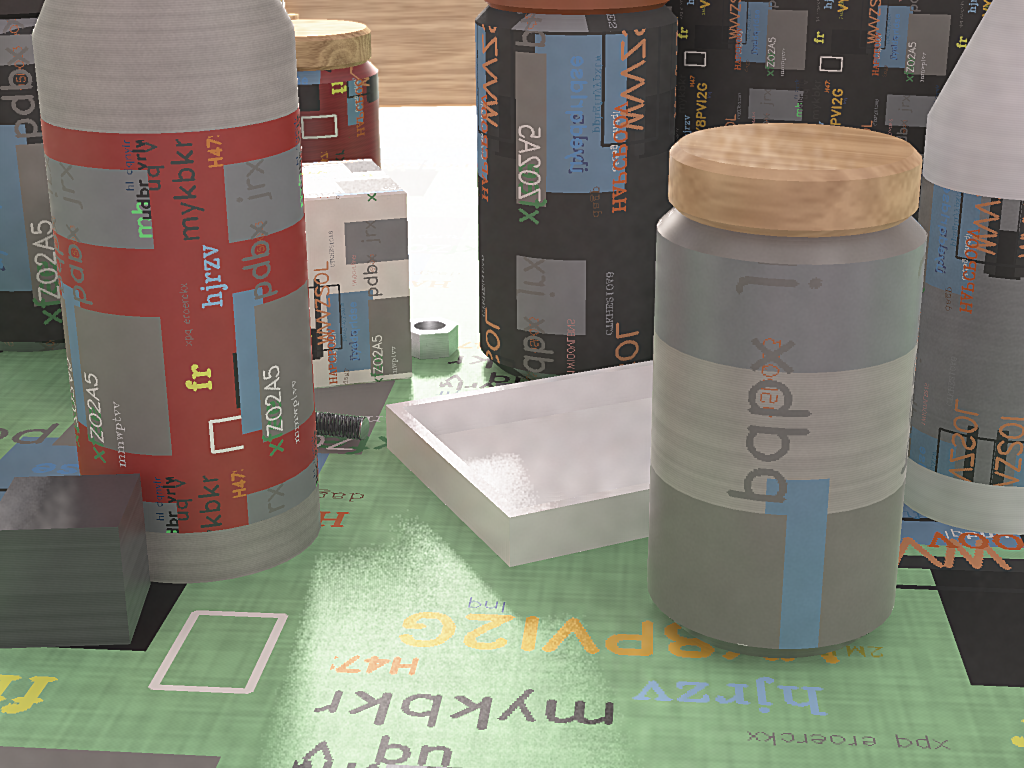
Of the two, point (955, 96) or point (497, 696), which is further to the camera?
point (955, 96)

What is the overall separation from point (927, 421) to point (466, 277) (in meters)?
0.288

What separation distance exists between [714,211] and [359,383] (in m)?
0.243

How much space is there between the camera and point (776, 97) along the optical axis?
22.82 inches

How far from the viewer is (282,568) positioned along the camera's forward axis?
1.411 ft

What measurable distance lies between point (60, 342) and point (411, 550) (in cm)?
22.5

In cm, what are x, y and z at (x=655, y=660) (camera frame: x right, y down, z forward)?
(3.5, 6.8, 38.3)

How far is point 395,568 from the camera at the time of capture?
0.430 meters

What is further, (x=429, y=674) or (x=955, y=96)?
(x=955, y=96)

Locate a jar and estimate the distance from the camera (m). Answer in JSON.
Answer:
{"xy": [783, 384], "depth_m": 0.352}

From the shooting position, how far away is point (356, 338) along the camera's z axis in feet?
1.839

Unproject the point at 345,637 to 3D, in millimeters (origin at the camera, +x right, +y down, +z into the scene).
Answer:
(-42, 64, 394)

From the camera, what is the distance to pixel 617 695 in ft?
1.206

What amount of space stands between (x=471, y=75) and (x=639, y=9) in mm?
1722

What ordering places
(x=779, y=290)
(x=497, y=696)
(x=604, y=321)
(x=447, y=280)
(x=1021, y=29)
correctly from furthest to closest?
(x=447, y=280)
(x=604, y=321)
(x=1021, y=29)
(x=497, y=696)
(x=779, y=290)

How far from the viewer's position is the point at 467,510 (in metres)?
0.453

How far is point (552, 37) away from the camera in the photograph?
0.517 meters

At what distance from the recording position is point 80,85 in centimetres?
37.9
